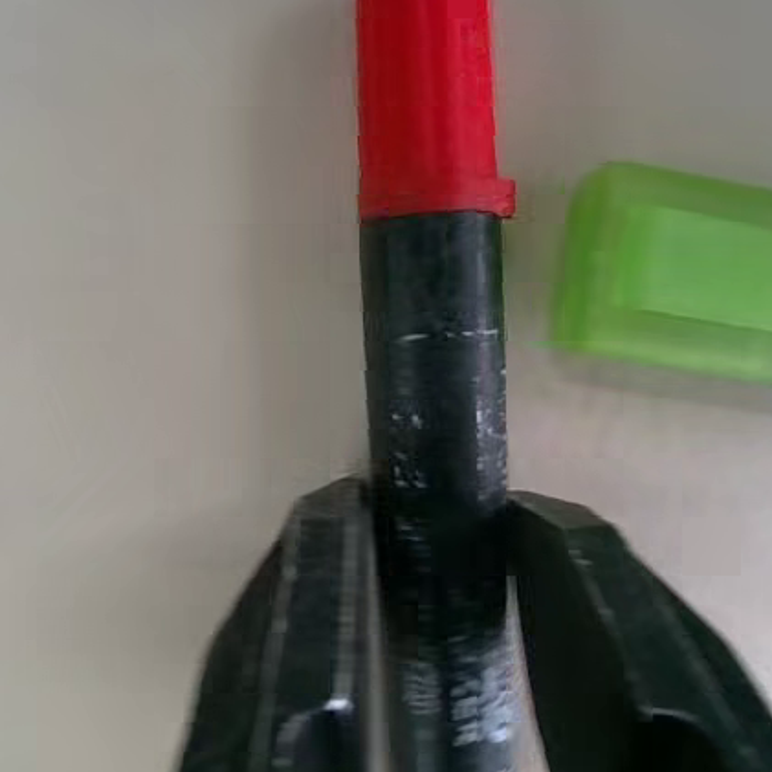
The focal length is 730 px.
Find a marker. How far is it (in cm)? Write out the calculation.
Position in the image: (435, 198)
Edges: (371, 428), (505, 427)
Apparent span = √((505 − 371)² + (428 − 427)²) = 134 px
Actual span ≈ 1.7 cm
Depth = focal length × actual span ÷ apparent span = 730 × 1.7 ÷ 134 = 9.3 cm
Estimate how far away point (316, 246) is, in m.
0.099
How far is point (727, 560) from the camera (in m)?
0.114
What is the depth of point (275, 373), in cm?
10.2
